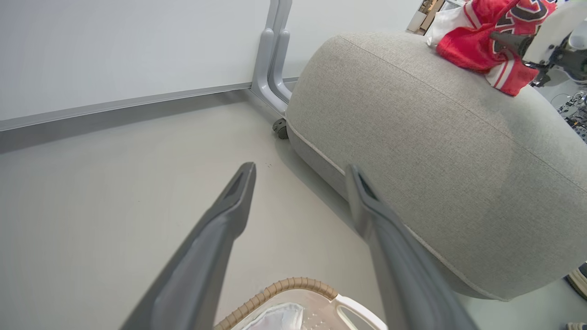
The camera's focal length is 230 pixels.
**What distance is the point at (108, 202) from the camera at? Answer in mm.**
379 millimetres

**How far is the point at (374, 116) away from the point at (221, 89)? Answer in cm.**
43.1 centimetres

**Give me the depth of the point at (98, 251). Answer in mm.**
325 millimetres

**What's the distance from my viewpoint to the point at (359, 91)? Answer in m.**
0.388 metres

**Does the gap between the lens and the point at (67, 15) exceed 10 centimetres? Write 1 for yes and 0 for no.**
1

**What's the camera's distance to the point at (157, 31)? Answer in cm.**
41.8 centimetres

